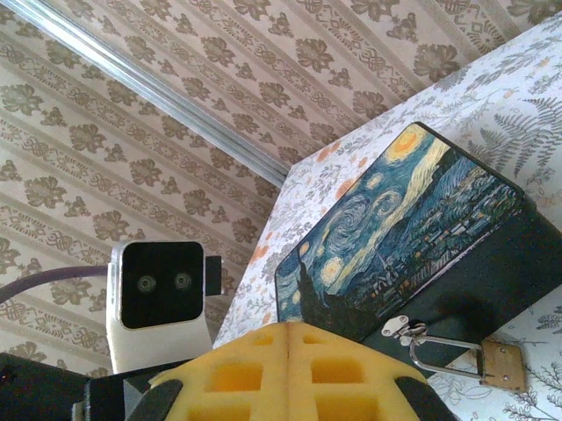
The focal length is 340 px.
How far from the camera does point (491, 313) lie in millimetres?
251

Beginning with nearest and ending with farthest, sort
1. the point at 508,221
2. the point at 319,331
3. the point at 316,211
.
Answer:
the point at 319,331
the point at 508,221
the point at 316,211

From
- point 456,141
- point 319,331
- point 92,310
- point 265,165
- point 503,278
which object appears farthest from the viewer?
point 265,165

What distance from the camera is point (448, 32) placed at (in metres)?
0.47

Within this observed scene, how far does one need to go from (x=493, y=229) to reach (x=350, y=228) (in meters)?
0.15

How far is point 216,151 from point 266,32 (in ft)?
1.19

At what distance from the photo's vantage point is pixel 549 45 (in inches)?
14.64

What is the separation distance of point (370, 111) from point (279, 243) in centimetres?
30.7

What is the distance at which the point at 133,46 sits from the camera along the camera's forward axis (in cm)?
73.2

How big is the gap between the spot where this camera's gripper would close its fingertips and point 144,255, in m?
0.10

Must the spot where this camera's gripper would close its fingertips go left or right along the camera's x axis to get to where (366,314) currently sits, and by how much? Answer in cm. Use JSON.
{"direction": "right", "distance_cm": 6.3}

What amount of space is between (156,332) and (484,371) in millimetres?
215

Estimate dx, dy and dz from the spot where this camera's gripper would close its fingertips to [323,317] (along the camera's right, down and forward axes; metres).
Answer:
(0.035, 0.060, 0.213)

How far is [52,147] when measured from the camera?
693 millimetres

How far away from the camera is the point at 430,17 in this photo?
459 mm

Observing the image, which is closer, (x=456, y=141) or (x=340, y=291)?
(x=340, y=291)

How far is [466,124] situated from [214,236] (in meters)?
0.59

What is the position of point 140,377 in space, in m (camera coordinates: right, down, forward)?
(-0.061, 0.071, 0.145)

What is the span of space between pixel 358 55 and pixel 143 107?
20.34 inches

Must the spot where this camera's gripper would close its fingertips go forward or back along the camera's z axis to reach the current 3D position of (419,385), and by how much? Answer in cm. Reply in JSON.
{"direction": "back", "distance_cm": 3.2}

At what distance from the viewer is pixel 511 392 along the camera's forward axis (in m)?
0.23

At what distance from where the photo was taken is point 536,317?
24.5cm

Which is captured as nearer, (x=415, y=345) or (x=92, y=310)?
(x=415, y=345)

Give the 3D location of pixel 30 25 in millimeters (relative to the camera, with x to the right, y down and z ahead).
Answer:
(-536, -391, 719)

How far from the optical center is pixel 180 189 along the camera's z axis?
81.0cm

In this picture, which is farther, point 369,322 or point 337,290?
point 337,290

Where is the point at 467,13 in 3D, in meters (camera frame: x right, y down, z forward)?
(0.238, -0.254, 0.438)
